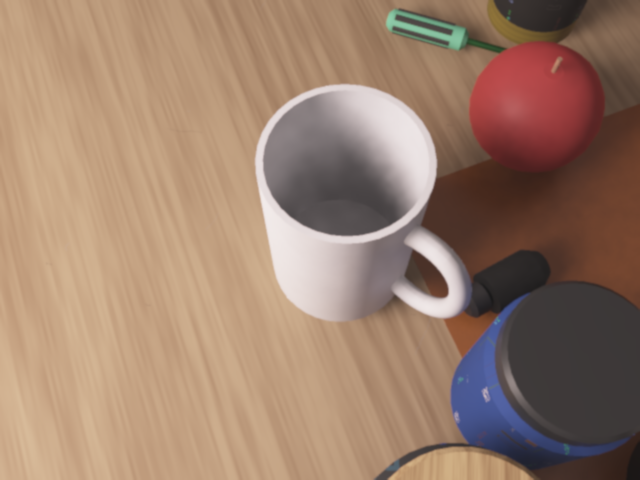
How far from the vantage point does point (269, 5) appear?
46.0 centimetres

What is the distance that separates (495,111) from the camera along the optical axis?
14.36 inches

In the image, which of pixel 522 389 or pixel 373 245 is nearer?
pixel 522 389

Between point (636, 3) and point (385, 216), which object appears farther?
point (636, 3)

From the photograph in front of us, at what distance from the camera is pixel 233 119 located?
0.425 metres

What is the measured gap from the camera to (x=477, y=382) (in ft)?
0.954

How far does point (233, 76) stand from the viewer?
0.437 meters

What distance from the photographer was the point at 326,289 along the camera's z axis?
1.068 feet

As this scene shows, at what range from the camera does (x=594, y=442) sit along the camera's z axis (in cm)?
24.9

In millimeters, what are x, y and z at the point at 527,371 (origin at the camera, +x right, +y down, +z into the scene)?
(79, 50, 257)

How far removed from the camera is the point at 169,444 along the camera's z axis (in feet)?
1.147

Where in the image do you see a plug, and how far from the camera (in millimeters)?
(507, 282), 357 millimeters

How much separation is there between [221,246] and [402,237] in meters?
0.140

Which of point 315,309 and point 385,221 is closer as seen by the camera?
point 315,309

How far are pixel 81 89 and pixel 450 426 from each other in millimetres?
304

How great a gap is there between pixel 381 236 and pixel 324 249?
0.081 feet

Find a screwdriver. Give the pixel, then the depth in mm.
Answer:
(434, 31), 434 mm

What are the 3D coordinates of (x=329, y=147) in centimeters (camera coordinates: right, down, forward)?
(0.5, -4.7, 34.2)

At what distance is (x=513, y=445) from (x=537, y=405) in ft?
0.143
